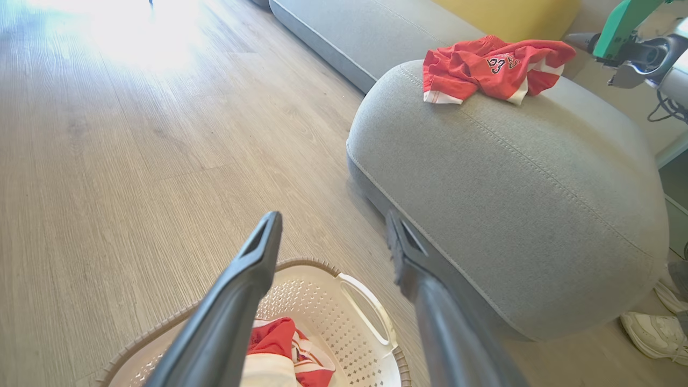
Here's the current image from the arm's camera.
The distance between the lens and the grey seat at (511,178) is 39 cm.
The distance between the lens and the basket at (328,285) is 38 cm.
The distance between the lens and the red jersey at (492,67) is 44 cm.
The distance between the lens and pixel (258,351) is 35 cm.
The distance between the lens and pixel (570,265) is 36 cm.
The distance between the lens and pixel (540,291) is 39 cm.
